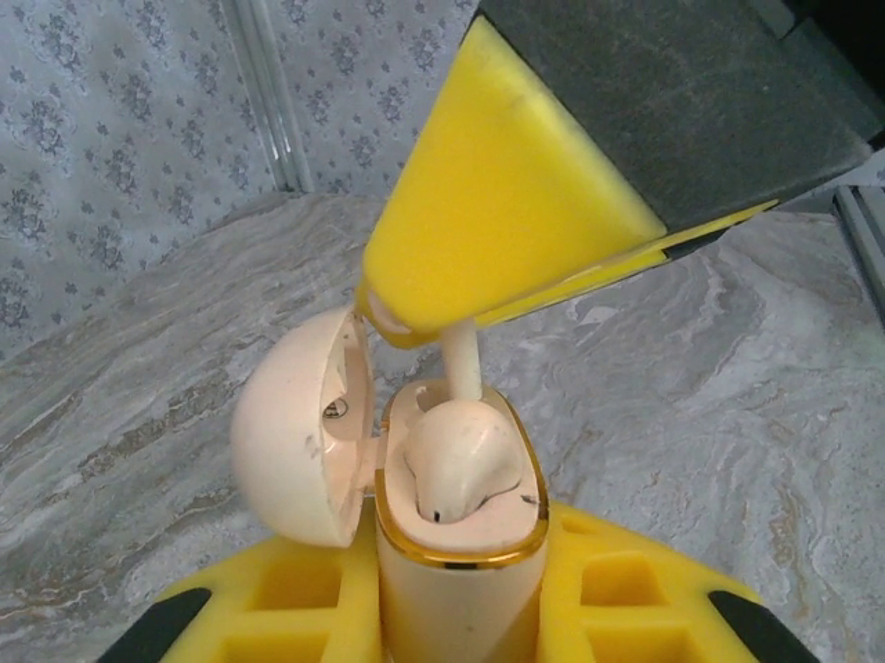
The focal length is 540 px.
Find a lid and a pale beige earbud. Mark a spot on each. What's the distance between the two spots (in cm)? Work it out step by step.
Lid: pixel (302, 442), depth ~ 6.1 cm
Pale beige earbud: pixel (462, 445), depth ~ 6.5 cm
Offset in the image plane ~ 1.8 cm
Depth offset = 6.5 - 6.1 = 0.4 cm
Total distance = sqrt(offset in the image plane**2 + depth offset**2) = sqrt(1.8**2 + 0.4**2) = 1.8 cm
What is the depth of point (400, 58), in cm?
68.2
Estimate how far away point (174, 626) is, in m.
0.057
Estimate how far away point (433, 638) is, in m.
0.062
